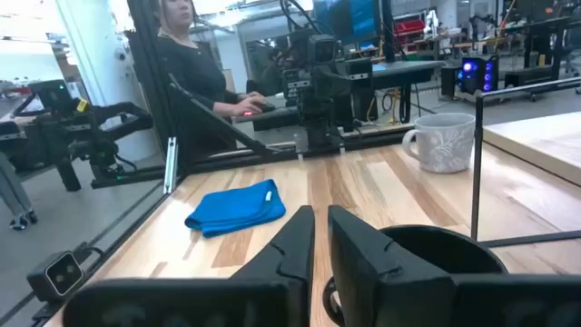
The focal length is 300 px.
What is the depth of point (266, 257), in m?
0.067
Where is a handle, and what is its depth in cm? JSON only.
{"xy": [410, 134], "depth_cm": 55.7}
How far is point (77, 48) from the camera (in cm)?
363.3
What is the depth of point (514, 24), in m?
3.856
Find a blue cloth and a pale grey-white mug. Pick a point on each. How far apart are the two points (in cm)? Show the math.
Blue cloth: at (234, 209), depth ≈ 53.0 cm
Pale grey-white mug: at (442, 132), depth ≈ 51.0 cm
Difference in the image plane ≈ 39.0 cm
Depth difference = 53.0 − 51.0 = 2.0 cm
Straight-line distance = √(difference in the image plane² + depth difference²) = √(39.0² + 2.0²) = 39.1 cm
